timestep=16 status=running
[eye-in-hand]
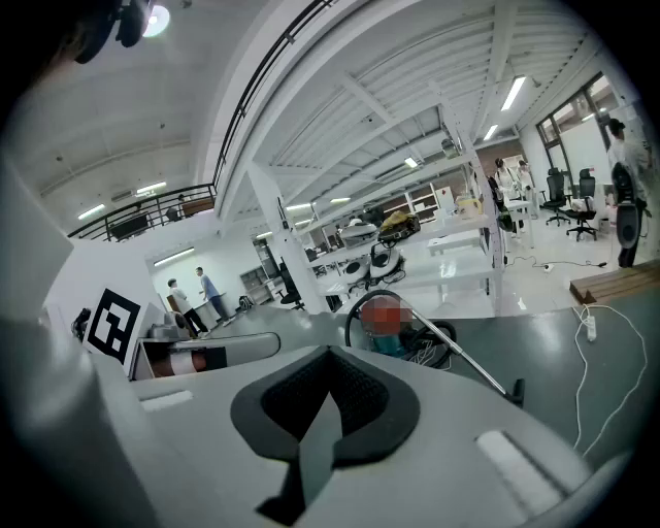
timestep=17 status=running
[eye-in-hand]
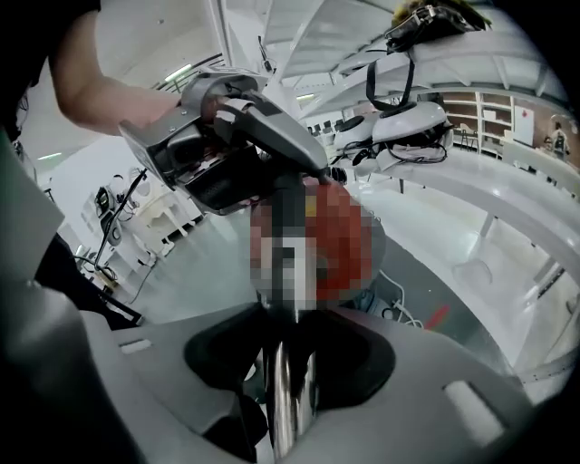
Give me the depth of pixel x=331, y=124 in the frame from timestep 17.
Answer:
13 ft
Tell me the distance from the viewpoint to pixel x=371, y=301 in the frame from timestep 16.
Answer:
3 ft
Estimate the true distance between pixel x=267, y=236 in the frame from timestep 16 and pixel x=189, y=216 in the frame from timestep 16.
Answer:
8 ft
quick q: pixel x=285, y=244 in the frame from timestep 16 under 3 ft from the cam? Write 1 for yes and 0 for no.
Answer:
0
